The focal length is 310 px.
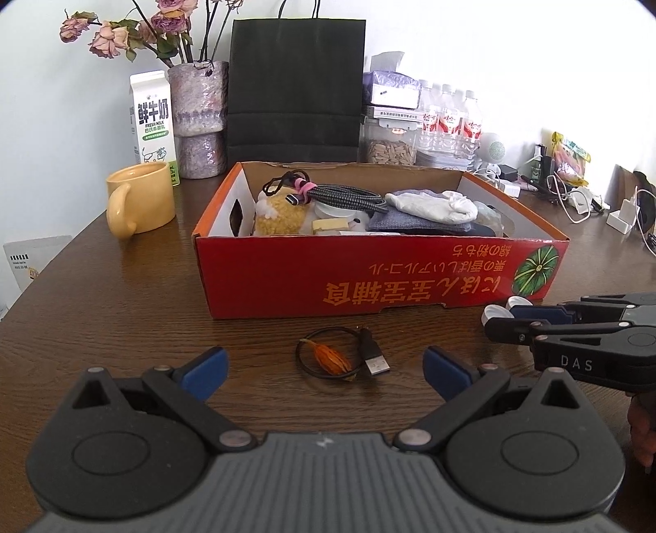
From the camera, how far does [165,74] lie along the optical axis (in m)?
0.430

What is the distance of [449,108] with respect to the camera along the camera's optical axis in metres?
0.599

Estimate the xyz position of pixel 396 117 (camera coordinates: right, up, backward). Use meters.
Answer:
(0.129, 0.284, -0.498)

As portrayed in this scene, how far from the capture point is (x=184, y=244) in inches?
13.01

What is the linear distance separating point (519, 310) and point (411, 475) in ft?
0.719

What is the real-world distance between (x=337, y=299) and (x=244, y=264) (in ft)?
0.237

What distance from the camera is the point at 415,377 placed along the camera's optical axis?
0.189 m

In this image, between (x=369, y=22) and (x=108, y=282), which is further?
(x=369, y=22)

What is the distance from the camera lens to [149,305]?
0.236 m

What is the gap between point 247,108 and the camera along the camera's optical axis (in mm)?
504

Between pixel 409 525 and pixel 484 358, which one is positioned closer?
pixel 409 525

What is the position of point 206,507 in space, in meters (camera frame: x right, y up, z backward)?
(-0.020, -0.039, -0.038)

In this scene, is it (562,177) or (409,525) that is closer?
(409,525)

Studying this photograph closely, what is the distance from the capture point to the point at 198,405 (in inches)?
2.78

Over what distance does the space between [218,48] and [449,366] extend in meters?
0.683

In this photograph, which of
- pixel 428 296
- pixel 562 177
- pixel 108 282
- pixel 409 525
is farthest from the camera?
pixel 562 177

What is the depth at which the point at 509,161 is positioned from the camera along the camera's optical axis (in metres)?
0.710

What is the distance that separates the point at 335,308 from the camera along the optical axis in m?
0.230

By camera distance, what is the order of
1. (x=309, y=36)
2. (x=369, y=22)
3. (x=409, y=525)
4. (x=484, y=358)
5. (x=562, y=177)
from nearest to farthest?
1. (x=409, y=525)
2. (x=484, y=358)
3. (x=309, y=36)
4. (x=369, y=22)
5. (x=562, y=177)

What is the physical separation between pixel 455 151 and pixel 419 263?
56.0 cm

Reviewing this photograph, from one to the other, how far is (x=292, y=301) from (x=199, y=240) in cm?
7.9

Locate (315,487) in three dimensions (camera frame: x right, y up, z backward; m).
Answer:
(-0.002, -0.038, -0.045)

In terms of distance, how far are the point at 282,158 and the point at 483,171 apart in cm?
49.9
